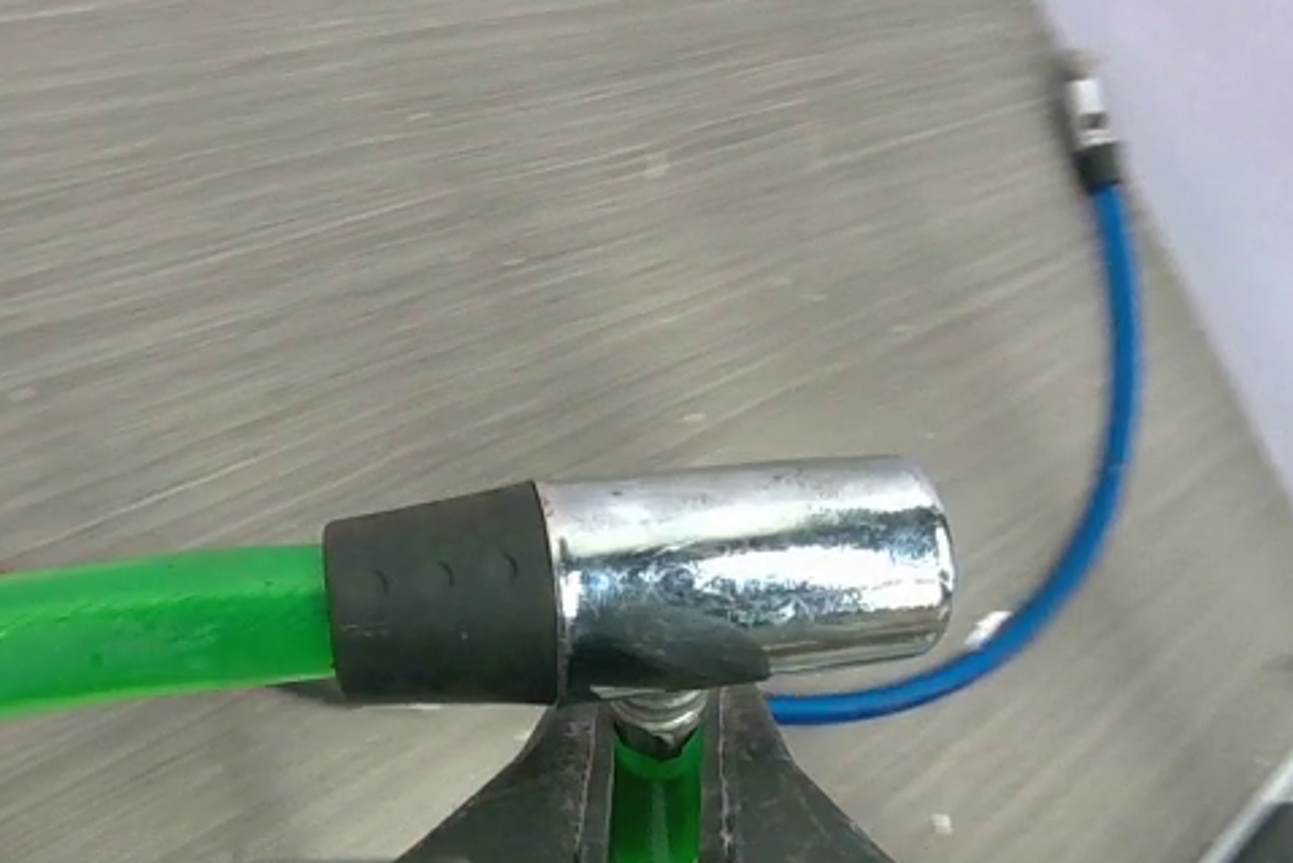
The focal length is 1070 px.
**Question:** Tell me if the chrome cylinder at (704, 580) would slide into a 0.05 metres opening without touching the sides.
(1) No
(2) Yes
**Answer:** 2

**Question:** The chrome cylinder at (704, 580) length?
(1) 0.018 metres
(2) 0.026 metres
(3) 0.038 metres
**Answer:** 3

